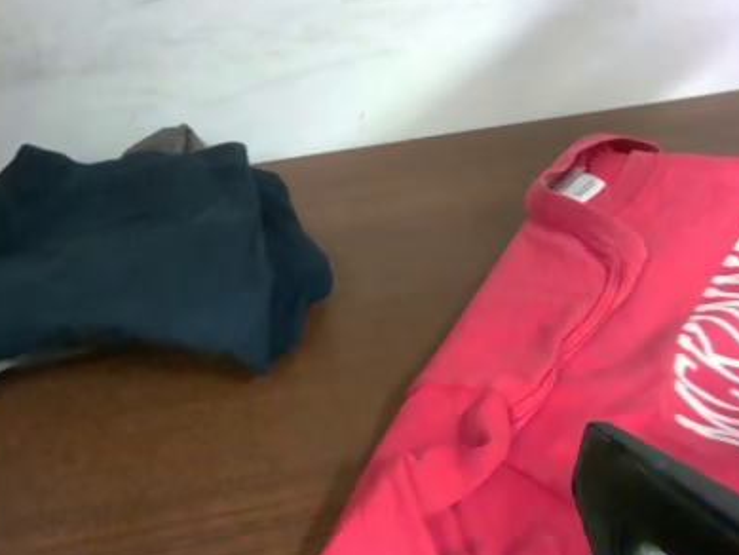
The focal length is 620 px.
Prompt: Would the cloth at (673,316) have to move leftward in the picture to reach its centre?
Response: yes

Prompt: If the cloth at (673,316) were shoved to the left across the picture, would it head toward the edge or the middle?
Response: the middle

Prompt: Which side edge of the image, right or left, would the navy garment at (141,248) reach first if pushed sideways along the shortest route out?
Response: left

